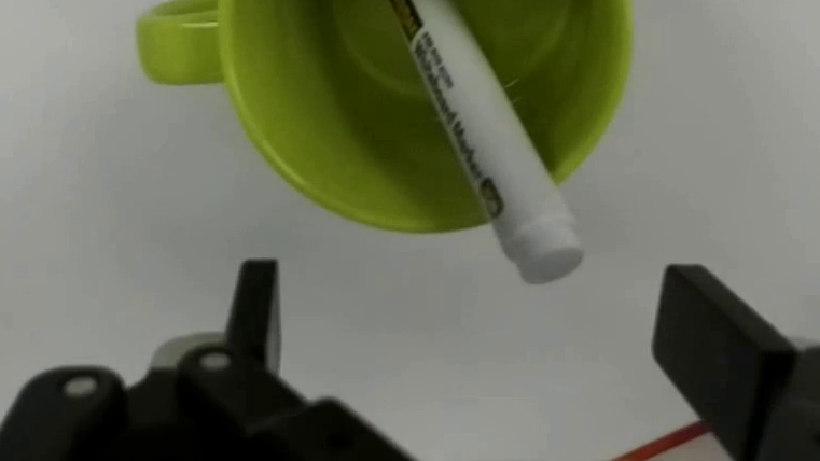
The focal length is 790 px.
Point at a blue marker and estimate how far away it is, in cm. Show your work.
Location: (464, 93)
Edges: (430, 98), (491, 68)
Size in the image = √((491 - 430)² + (98 - 68)²) = 68 px
Physical size ≈ 1.5 cm
Distance from the camera = focal length · physical size / size in the image = 790 · 1.5 / 68 = 17.4 cm
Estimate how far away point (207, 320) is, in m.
0.320
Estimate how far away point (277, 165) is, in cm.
17.5
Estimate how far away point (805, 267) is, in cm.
25.9
